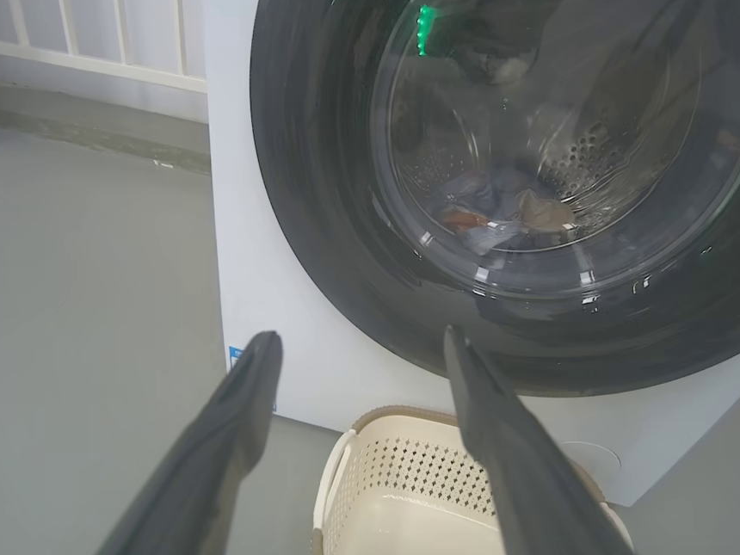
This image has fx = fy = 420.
Of the two, the spot at pixel (400,551) and the spot at pixel (9,284), the farther is the spot at pixel (9,284).
Comparing the spot at pixel (720,259) and the spot at pixel (479,498), the more distant object is the spot at pixel (479,498).
From where the picture was taken, the spot at pixel (677,206) is about 13.7 inches away.
As for the spot at pixel (583,111) and the spot at pixel (207,257), the farther away is the spot at pixel (207,257).
Between the spot at pixel (400,551) and the spot at pixel (583,111), the distance is 20.7 inches.
